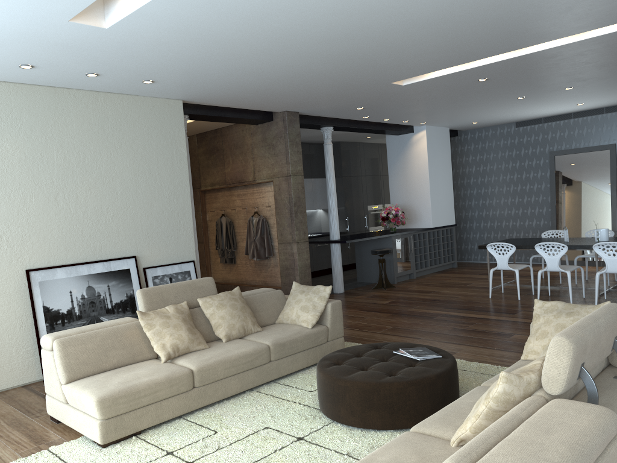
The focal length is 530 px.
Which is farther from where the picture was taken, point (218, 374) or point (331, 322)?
point (331, 322)

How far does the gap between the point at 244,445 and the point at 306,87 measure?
4374 millimetres

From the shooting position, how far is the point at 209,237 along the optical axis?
974 centimetres

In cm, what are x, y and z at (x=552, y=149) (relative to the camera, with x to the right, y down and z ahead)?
(493, -166, 1081)

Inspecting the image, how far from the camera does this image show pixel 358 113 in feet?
28.5

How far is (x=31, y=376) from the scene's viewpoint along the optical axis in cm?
535

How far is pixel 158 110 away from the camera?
6429mm

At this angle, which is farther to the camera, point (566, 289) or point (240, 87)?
point (566, 289)

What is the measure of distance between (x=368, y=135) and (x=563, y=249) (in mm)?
5488

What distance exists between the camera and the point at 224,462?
329 centimetres

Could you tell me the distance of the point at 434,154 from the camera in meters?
10.9

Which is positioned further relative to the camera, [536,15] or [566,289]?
[566,289]

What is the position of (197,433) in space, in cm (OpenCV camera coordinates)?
(-78, 142, 376)

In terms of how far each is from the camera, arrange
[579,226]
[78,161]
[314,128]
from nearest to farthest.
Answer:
[78,161], [314,128], [579,226]

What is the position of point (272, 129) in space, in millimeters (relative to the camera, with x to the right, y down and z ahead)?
(-558, -1564, 8185)

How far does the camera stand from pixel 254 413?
4.05 metres

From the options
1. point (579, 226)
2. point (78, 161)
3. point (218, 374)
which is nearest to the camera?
point (218, 374)

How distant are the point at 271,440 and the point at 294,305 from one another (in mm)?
1900

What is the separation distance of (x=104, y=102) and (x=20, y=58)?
1409 millimetres

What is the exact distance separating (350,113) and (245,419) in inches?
230

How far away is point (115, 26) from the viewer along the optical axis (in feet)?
13.1

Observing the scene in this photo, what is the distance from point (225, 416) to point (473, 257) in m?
9.30

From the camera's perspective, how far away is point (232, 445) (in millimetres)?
3527
